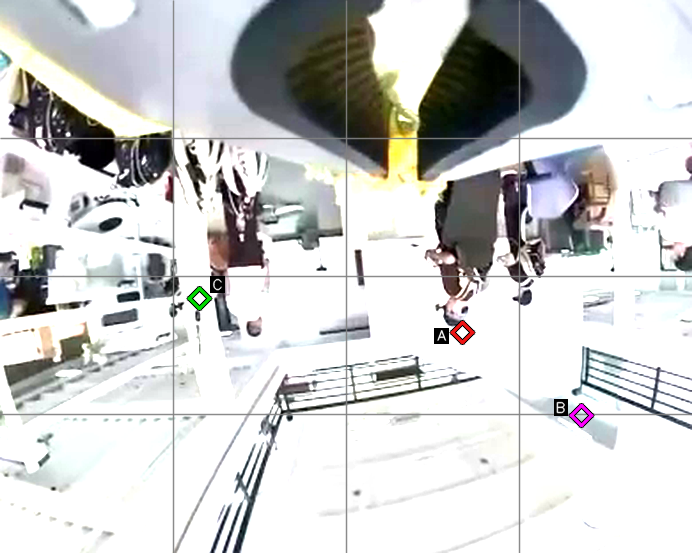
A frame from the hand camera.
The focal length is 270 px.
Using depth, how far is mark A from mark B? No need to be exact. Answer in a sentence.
A string stretched from mark A to mark B would measure 4.4 m.
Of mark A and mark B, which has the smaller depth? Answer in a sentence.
Weighing mark A against mark B for camera distance, the nearer is mark A.
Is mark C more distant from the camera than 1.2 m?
Yes
